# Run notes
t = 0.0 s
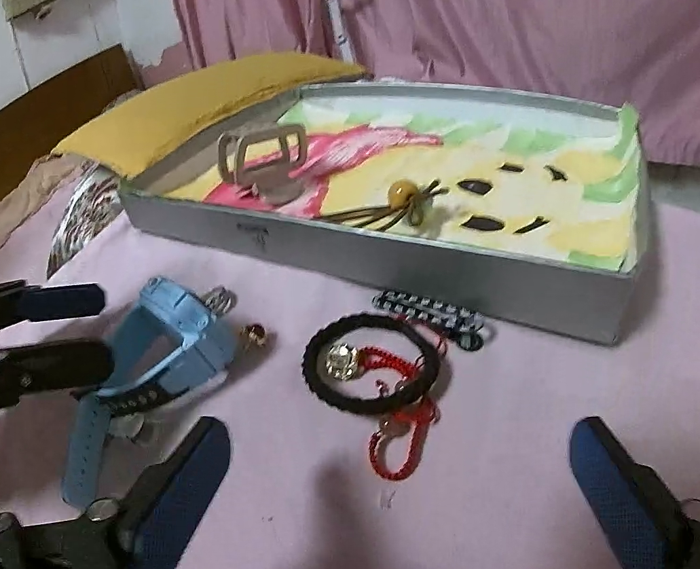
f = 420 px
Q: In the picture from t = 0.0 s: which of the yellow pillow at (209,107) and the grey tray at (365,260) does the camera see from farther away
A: yellow pillow
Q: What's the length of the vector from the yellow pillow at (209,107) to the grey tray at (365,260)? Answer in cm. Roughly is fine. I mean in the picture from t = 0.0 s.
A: 58
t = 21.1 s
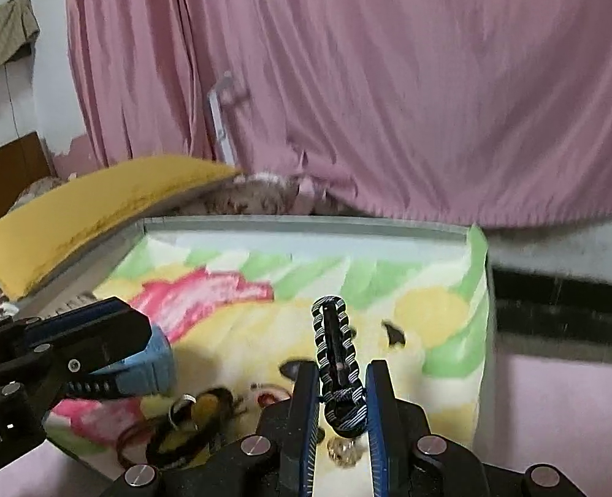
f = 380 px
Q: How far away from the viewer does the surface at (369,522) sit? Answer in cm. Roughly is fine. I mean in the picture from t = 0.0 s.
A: 12
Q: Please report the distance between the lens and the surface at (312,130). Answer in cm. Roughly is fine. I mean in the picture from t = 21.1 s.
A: 130
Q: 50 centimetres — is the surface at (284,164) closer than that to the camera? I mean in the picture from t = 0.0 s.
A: yes
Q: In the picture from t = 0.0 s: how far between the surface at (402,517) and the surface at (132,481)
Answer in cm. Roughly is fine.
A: 12
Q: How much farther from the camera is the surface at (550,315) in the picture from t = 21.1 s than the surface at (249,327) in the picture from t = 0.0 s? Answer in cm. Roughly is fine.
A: 98
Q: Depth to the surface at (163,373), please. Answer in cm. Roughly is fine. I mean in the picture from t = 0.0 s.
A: 16
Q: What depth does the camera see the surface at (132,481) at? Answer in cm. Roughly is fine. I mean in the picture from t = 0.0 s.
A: 15
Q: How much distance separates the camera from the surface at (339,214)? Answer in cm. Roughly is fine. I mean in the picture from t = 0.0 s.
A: 25
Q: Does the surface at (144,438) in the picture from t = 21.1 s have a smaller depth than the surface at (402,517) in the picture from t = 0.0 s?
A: no
